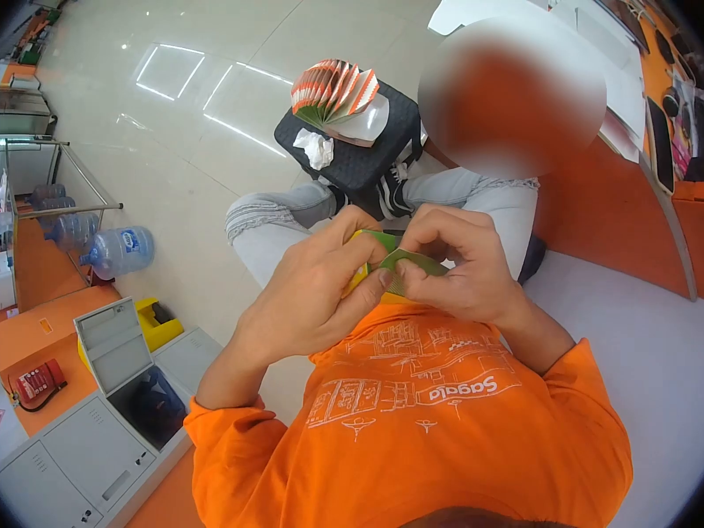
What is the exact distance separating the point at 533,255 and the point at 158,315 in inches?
75.25

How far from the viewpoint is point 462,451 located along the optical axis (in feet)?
0.54

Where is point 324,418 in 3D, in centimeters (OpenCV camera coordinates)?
(-2.6, 15.4, 23.7)

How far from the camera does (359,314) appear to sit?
19.6 centimetres

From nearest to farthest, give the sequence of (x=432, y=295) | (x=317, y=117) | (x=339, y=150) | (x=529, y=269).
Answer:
(x=432, y=295) → (x=317, y=117) → (x=339, y=150) → (x=529, y=269)

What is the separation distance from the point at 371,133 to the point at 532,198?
37.3 centimetres

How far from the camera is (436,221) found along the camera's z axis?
182 millimetres

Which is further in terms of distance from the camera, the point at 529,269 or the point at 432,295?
the point at 529,269

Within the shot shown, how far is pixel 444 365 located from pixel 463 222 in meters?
0.20

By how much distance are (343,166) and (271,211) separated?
0.20m

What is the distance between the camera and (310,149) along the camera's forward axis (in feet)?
1.87

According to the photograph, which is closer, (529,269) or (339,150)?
(339,150)

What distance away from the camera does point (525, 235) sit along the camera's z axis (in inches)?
18.76

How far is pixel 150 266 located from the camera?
1.24 meters

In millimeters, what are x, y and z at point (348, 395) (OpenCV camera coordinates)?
(-3, 142, 267)

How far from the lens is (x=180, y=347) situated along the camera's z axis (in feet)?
3.88

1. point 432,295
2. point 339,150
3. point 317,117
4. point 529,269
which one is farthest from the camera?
point 529,269

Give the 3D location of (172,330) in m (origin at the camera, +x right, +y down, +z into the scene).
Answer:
(-0.965, 0.360, 1.190)

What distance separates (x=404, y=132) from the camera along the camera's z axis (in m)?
0.59

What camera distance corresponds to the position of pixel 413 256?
0.22 m

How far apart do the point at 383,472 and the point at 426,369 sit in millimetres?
165

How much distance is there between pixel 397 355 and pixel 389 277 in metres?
0.19
